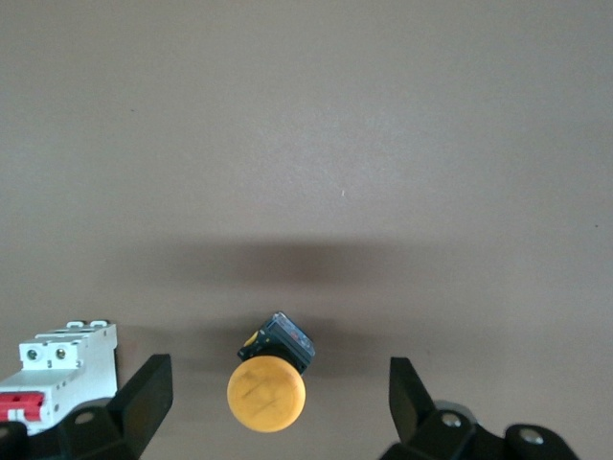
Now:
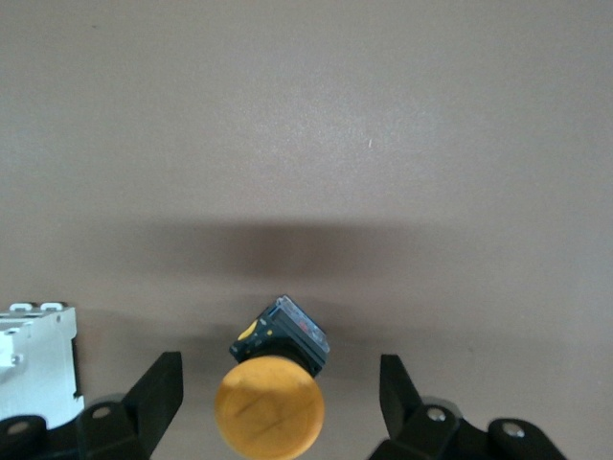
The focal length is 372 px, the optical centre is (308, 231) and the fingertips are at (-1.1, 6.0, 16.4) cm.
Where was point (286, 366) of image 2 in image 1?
[278, 362]
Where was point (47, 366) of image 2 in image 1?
[98, 370]
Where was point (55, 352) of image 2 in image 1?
[103, 359]
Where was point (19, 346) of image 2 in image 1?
[80, 353]
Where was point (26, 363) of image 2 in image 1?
[85, 367]
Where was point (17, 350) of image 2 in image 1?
[79, 356]
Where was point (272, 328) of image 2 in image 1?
[269, 337]
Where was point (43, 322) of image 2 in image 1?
[95, 335]
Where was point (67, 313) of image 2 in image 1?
[110, 329]
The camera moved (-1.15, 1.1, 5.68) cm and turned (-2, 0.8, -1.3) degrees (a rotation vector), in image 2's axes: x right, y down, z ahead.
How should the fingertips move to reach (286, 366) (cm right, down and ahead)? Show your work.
Same point in image 1: (278, 362)
Lens distortion: small
Corrected for the turn = (278, 362) rotated by (2, -0.8, 1.3) degrees = (270, 347)
Disparity in y = 347 - 366 = -19 px
Pixels from centre = 347 - 231 = 116 px
Depth = (focal length · move down - pixels from centre · move ahead) / disparity = (372 · 1.1 - 116 · 5.68) / (-19) = (409.2 - 658.88) / (-19) = -249.68 / (-19) = 13.1 cm
Right of the camera = (x - centre x) · depth / focal length = (286 - 308) · 13.1 / 372 = -0.8 cm
Down from the camera = (y - centre y) · depth / focal length = (366 - 231) · 13.1 / 372 = 4.8 cm
From the fingertips = (right, down, depth) - fingertips = (-0.8, 4.8, 13.1) - (-1.1, 6.0, 16.4) = (0.3, -1.2, -3.3) cm
Is that point where the fingertips would close? maybe
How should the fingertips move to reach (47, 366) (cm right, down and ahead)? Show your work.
Same point in image 1: (98, 370)
Lens distortion: small
Corrected for the turn = (98, 370) rotated by (2, -0.8, 1.3) degrees = (91, 352)
Disparity in x = 91 - 47 = 44 px
Pixels from centre = 91 - 308 = -217 px
Depth = (focal length · move right - pixels from centre · move ahead) / disparity = (372 · (-1.15) - (-217) · 5.68) / 44 = (-427.8 - (-1232.56)) / 44 = 804.76 / 44 = 18.3 cm
Right of the camera ≈ -13.1 cm
Down from the camera ≈ 6.7 cm
From the fingertips = (right, down, depth) - fingertips = (-13.1, 6.7, 18.3) - (-1.1, 6.0, 16.4) = (-12.0, 0.7, 1.9) cm
Is that point where the fingertips would close? no
